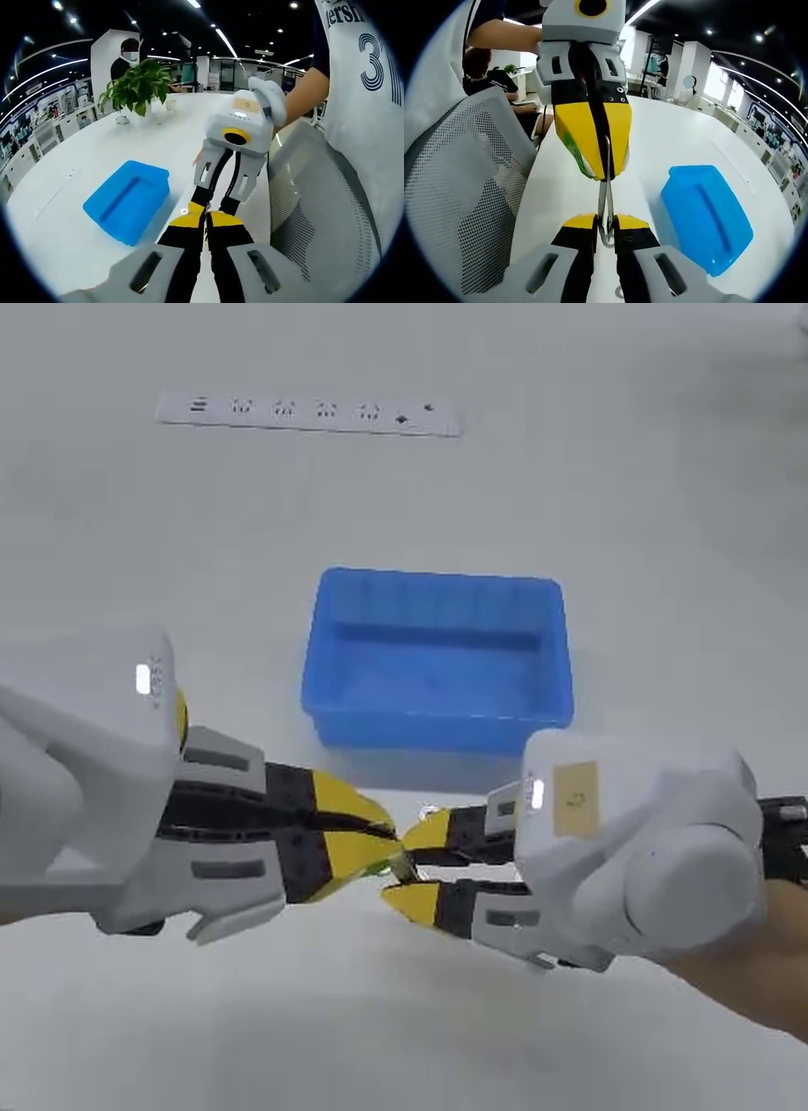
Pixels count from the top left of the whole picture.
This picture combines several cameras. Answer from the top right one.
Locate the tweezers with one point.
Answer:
[606, 202]

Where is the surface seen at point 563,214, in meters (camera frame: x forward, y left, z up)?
(0.157, 0.058, -0.080)

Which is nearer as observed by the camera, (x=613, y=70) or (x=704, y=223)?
(x=613, y=70)

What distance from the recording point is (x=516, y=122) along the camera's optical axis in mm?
201

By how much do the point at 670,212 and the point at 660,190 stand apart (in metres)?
0.049

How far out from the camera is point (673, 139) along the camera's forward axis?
0.365 metres

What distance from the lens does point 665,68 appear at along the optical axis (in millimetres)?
1961

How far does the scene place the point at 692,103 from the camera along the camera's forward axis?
120.12 inches

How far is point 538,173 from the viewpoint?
205 millimetres

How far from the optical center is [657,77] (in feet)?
6.594

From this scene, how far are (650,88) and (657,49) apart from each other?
2.527 ft

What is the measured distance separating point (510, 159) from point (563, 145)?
11.7cm

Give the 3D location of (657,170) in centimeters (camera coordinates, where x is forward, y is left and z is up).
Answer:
(25.0, -10.0, -3.2)

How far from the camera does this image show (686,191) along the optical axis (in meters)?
0.209

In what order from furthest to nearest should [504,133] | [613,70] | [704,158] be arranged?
[704,158], [504,133], [613,70]

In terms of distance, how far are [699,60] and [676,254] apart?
468.6 centimetres

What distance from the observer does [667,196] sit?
0.184 metres

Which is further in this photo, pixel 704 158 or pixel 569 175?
pixel 704 158
